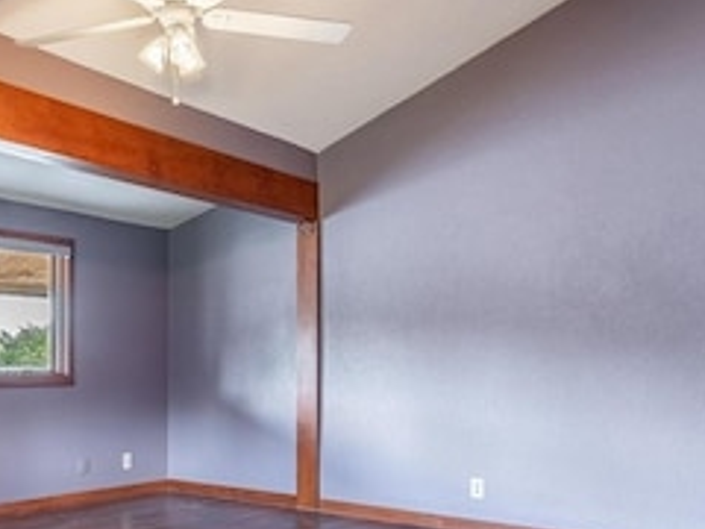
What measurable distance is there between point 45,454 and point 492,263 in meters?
3.47

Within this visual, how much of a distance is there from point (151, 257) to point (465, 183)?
2.81m

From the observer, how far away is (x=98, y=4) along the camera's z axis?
12.1 ft

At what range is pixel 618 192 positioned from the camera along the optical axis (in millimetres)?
5148

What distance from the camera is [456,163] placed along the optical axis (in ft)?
18.4

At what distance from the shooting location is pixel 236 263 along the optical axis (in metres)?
6.69

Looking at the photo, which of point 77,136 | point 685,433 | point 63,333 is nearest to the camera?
point 77,136

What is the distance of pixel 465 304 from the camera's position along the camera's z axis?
5500 mm

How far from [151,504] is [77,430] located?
0.84m

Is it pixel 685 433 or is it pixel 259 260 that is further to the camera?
pixel 259 260

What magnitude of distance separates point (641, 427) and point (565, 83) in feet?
6.74

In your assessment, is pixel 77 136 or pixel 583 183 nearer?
pixel 77 136

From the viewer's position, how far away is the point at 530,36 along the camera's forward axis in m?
5.48

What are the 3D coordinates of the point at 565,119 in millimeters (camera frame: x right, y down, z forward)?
(1163, -812, 5327)

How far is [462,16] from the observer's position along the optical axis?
5.11 m

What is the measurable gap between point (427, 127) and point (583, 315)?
5.22ft

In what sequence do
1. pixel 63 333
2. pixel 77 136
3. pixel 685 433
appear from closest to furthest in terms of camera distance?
pixel 77 136, pixel 685 433, pixel 63 333

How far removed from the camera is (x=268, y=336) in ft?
21.1

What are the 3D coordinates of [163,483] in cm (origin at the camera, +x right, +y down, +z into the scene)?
(-167, 194, 671)

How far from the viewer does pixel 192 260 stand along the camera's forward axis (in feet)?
22.8

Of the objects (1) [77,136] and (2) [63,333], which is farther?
(2) [63,333]

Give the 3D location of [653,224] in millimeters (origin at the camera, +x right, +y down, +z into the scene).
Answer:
(1576, -171, 5045)

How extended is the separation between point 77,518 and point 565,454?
128 inches
